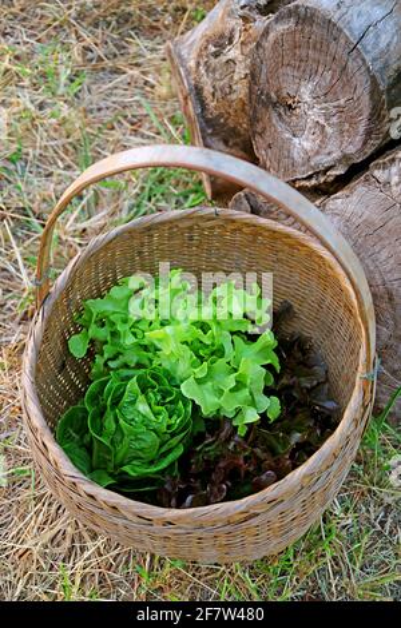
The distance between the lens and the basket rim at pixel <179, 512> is 122.0 centimeters.
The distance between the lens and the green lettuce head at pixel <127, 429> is 136.3 centimeters.
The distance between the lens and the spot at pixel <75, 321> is 147.9 centimeters.
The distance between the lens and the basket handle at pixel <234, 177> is 120.0 centimeters.
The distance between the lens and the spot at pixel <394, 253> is 143.6 centimeters.
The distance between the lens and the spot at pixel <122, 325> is 145.2 centimeters.
